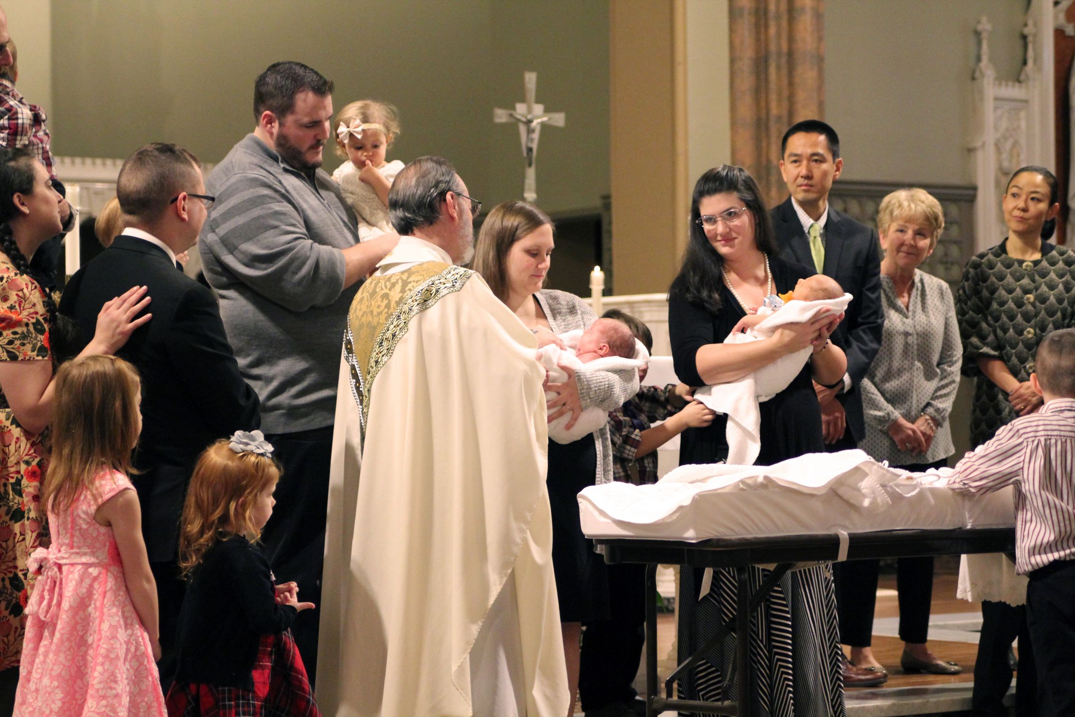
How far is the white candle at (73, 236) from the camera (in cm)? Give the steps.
Edges: (72, 184), (72, 275)
Real size: about 35.2 cm
Size in pixels = 275 - 184 = 91 px
Focal length: about 2520 px
Distance from the camera = focal length * real size / size in pixels = 2520 * 35.2 / 91 = 974.8 cm
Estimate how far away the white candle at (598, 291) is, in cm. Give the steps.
Edges: (600, 266), (598, 317)
Real size: about 21.9 cm
Size in pixels = sqrt((600 - 598)^2 + (317 - 266)^2) = 51 px
Distance from the camera = focal length * real size / size in pixels = 2520 * 21.9 / 51 = 1082.1 cm
